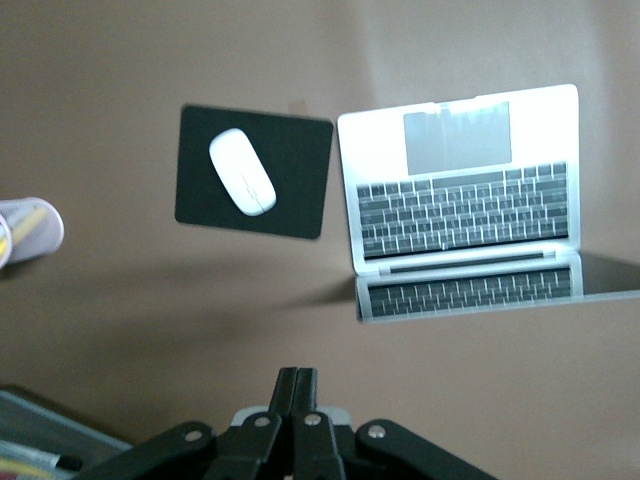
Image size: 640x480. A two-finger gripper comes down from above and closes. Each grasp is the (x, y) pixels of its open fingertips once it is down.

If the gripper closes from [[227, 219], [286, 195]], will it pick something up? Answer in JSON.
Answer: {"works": false, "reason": "slips"}

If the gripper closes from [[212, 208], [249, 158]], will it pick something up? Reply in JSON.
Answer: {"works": false, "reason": "finger_hits_object"}

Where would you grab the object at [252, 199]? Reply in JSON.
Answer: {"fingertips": [[219, 186], [269, 159]]}

